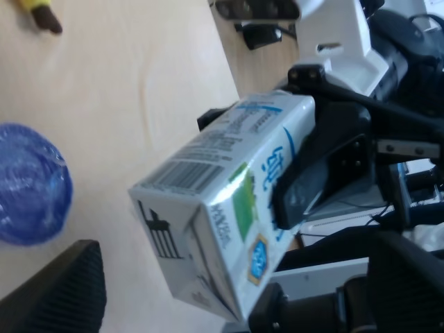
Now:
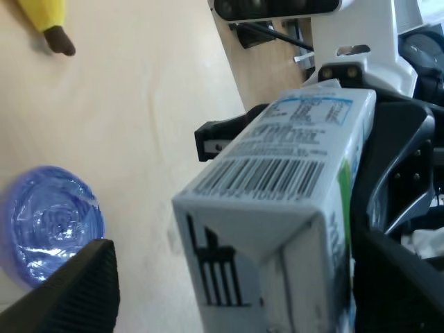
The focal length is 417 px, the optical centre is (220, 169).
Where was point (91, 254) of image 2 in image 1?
on the gripper
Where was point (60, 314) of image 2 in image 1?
on the gripper
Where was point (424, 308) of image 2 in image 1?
on the gripper
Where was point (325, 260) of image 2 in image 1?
moved
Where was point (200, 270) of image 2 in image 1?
moved
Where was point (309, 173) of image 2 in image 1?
moved
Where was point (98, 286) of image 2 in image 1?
on the gripper
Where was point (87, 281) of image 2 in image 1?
on the gripper
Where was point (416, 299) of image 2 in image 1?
on the gripper
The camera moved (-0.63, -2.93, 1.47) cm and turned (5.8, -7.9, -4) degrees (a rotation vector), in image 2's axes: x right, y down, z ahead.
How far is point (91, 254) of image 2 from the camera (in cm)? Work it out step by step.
In image 1: it moves with the camera, so can't triangulate
Estimated depth ≈ 10.5 cm
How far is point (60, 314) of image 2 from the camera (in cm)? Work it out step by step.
In image 1: it moves with the camera, so can't triangulate
Estimated depth ≈ 8.7 cm
